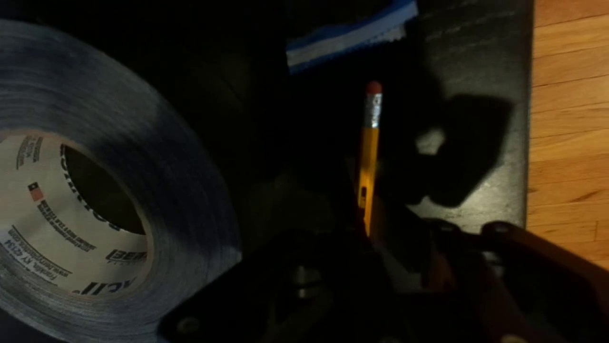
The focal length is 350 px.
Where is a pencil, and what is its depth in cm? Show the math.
Location: (368, 149)
Opposite edges: (363, 213), (374, 81)
Span in pixels = sqrt((374 - 363)^2 + (213 - 81)^2) = 132 px
True span: about 5.7 cm
Depth = focal length * true span / span in pixels = 350 * 5.7 / 132 = 15.1 cm
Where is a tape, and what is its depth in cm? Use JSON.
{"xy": [96, 277], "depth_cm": 16.9}
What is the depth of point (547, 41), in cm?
76.8
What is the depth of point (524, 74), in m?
0.138
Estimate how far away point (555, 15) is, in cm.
74.5
